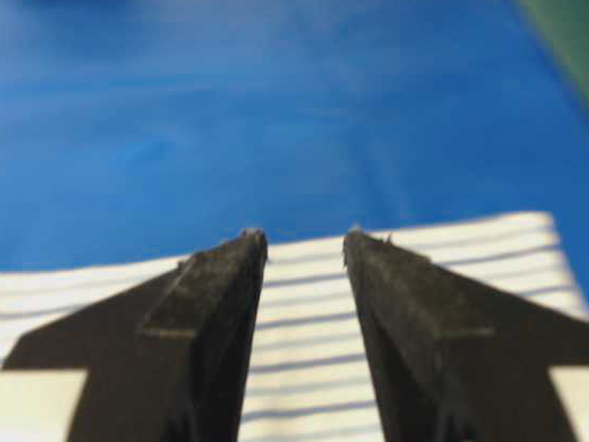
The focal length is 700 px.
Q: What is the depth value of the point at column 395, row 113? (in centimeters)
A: I'd say 50.9 centimeters.
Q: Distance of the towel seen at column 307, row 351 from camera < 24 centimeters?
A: no
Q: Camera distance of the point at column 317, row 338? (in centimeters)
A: 38.6 centimeters or so.
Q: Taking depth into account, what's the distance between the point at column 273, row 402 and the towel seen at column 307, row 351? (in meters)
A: I'd say 0.036 meters.
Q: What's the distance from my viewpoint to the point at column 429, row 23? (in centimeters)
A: 58.2 centimeters or so.
